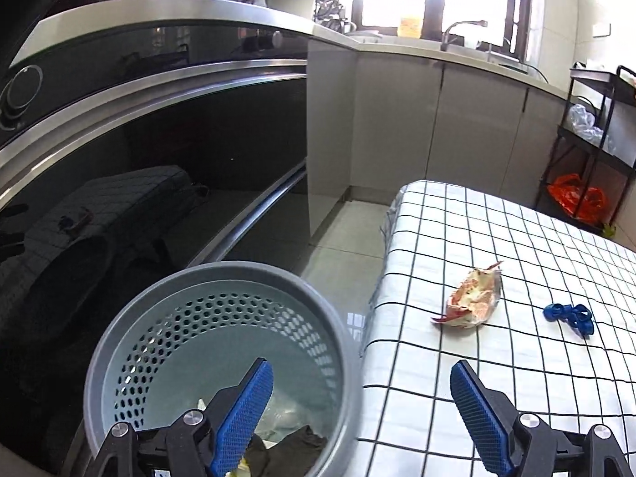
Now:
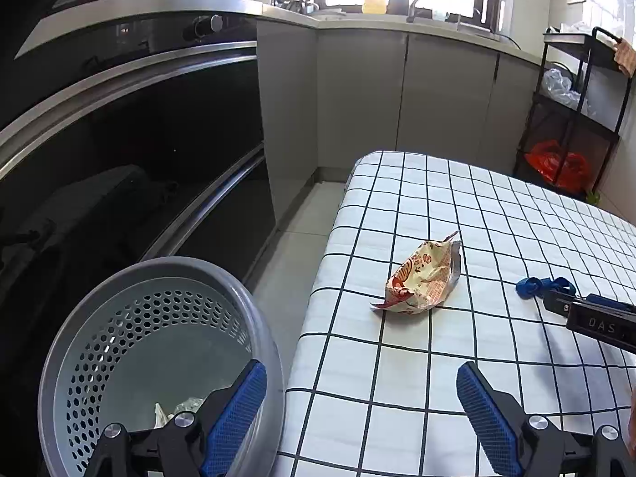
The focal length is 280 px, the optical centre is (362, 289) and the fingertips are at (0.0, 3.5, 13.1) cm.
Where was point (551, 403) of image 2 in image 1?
[570, 407]
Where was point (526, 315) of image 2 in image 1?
[551, 335]
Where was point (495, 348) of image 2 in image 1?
[527, 359]
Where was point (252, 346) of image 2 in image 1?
[332, 347]
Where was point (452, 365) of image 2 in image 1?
[495, 371]
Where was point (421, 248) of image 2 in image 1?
[471, 274]
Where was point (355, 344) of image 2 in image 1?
[420, 350]
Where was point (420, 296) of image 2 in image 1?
[472, 314]
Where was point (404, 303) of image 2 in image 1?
[461, 319]
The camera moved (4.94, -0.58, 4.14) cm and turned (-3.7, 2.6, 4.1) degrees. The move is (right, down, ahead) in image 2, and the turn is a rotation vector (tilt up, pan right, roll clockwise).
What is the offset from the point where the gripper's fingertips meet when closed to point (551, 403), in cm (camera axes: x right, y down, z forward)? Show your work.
Match in image 1: (570, 407)
Lens distortion: too large to triangulate
Depth by eye ≈ 17.5 cm
Right of the camera ≈ 15.2 cm
Down from the camera ≈ 9.1 cm
Offset = (right, down, depth) − fingertips = (15.2, 9.1, 17.5) − (0.0, 3.5, 13.1) = (15.2, 5.6, 4.4) cm
Is that point where the fingertips would close? no
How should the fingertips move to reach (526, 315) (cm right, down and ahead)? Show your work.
Match in image 1: (551, 335)
Lens distortion: too large to triangulate
Depth by eye ≈ 23.6 cm
Right of the camera ≈ 15.8 cm
Down from the camera ≈ 2.5 cm
Offset = (right, down, depth) − fingertips = (15.8, 2.5, 23.6) − (0.0, 3.5, 13.1) = (15.8, -1.0, 10.5) cm
Is that point where the fingertips would close? no
